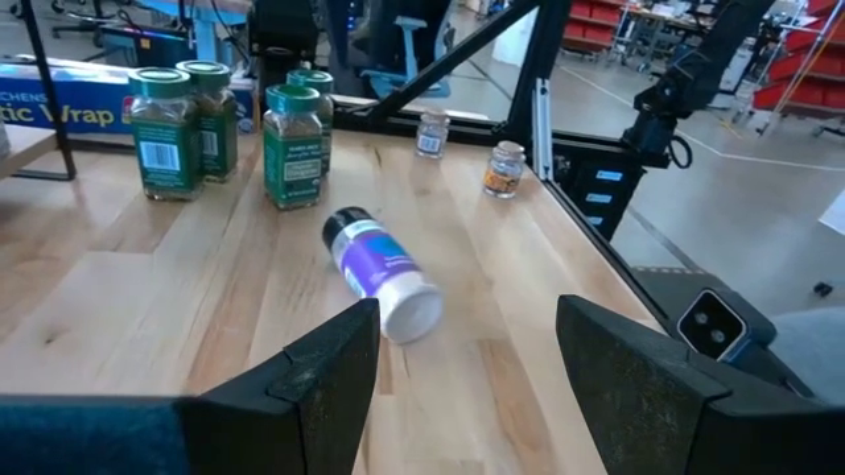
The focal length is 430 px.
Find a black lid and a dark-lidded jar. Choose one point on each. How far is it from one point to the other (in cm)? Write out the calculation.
Black lid: pixel (347, 215), depth ≈ 33.0 cm
Dark-lidded jar: pixel (209, 73), depth ≈ 37.7 cm
Difference across the image ≈ 18.5 cm
Depth difference = 37.7 - 33.0 = 4.7 cm
Straight-line distance = √(difference across the image² + depth difference²) = √(18.5² + 4.7²) = 19.1 cm
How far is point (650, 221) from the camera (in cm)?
238.5
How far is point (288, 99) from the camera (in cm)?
35.6
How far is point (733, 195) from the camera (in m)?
2.971
